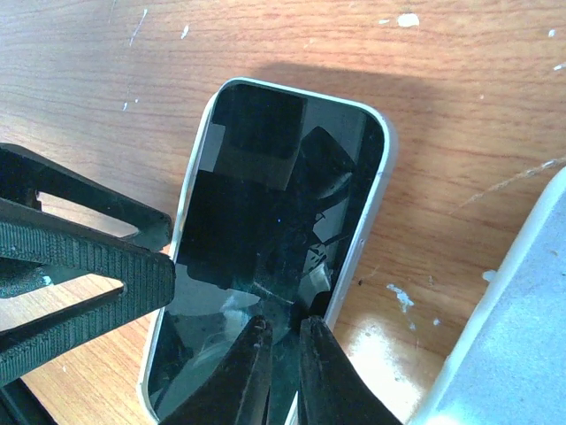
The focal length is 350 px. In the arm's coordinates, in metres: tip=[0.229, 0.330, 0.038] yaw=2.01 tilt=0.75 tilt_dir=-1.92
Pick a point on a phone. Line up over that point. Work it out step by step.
Phone: pixel (289, 170)
Going straight down, the gripper lands at: (308, 319)
Error right in the image ≈ -0.005 m
Error up in the image ≈ 0.046 m
Image right, in the arm's axes = (cos(yaw), sin(yaw)) = (cos(2.01), sin(2.01)) = (-0.425, 0.905)
Image up, in the arm's axes = (-sin(yaw), cos(yaw)) = (-0.905, -0.425)
Move = error right × image right + error up × image up = -0.005 × (-0.425, 0.905) + 0.046 × (-0.905, -0.425) = (-0.040, -0.024) m
Target = tip + move = (0.229, 0.330) + (-0.040, -0.024) = (0.189, 0.306) m
Length of the move = √((-0.040)² + (-0.024)²) = 0.047 m
Lined up to begin with (within 0.02 m)? 0.047 ≥ 0.02, so no
